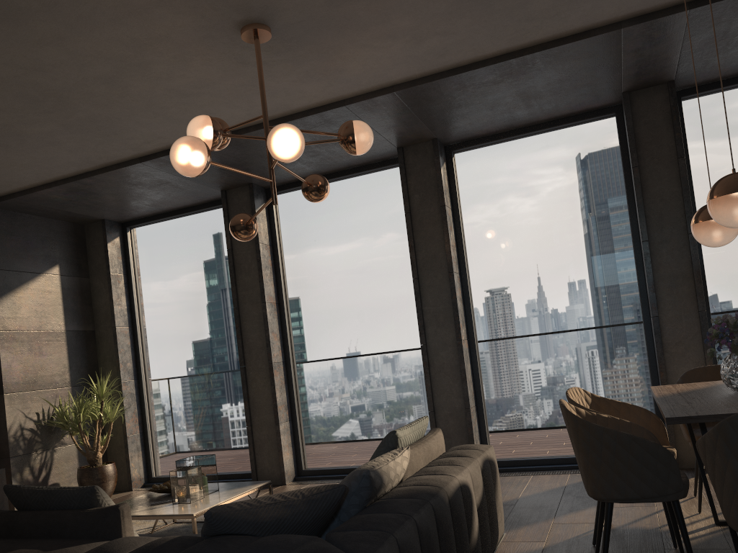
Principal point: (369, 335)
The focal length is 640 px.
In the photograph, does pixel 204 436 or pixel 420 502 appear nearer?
pixel 420 502

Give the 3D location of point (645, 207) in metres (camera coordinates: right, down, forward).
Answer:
(2.19, -1.01, 5.04)

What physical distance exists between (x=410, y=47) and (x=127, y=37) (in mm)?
1680

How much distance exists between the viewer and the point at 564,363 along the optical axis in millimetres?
5536

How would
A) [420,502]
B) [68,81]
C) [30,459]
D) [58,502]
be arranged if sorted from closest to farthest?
[420,502], [58,502], [68,81], [30,459]

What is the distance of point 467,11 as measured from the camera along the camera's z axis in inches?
144

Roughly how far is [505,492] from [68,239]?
530 centimetres

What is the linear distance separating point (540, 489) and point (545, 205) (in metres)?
2.44

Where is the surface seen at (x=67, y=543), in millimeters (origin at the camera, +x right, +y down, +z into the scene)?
(-1126, 782, 2377)

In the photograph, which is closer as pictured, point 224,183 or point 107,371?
point 224,183

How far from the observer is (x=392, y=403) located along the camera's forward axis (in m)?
6.12

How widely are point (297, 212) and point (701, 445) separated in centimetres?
491

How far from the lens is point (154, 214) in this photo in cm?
711

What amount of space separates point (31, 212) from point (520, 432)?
529cm

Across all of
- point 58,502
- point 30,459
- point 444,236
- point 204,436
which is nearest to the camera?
point 58,502

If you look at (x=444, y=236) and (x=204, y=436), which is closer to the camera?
(x=444, y=236)

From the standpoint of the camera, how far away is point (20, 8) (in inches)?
124

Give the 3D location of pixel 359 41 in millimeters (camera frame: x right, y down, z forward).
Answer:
(-59, -1782, 3862)

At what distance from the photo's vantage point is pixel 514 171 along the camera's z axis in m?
5.68

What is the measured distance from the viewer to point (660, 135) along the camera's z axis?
4994 mm

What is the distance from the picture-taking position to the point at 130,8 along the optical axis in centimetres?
325

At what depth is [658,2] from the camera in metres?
3.82

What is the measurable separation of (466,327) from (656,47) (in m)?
2.61
